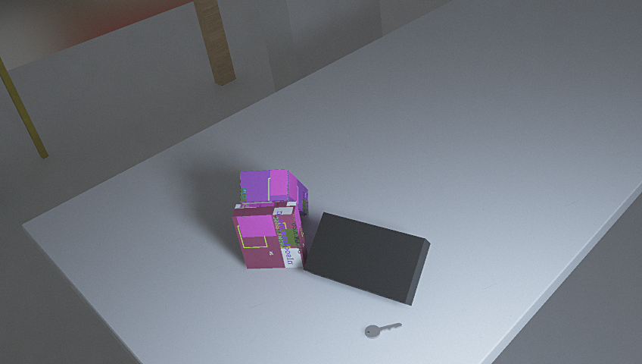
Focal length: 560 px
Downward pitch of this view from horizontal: 34°
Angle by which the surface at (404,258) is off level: 36°
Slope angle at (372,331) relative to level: 1°
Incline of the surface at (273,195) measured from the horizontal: 43°
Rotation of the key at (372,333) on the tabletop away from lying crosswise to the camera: 1°
